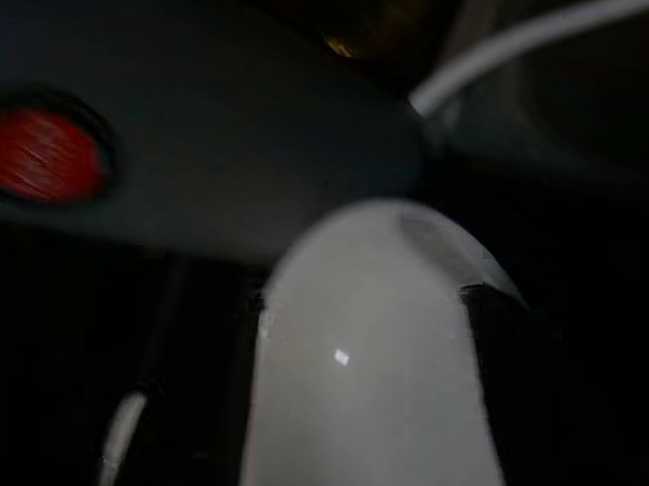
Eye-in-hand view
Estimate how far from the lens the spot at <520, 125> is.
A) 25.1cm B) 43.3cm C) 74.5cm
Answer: A
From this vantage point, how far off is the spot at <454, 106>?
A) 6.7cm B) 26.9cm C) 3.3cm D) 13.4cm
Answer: B
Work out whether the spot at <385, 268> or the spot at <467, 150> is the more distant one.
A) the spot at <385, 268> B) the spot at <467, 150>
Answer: B
